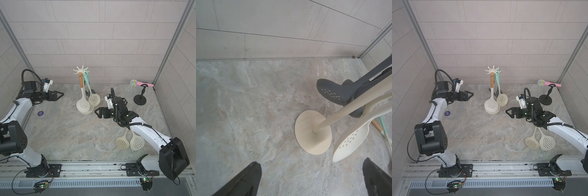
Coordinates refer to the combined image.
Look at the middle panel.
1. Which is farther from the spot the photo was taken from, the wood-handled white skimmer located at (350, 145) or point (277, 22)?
Point (277, 22)
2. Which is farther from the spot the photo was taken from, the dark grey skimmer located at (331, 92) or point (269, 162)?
Point (269, 162)
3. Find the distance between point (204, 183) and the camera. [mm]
Roughly 231 mm
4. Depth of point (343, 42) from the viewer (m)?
Roughly 0.570 m
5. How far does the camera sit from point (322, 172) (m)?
Roughly 0.298 m
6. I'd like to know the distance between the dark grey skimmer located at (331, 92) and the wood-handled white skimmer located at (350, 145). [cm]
Roughly 12.9 cm
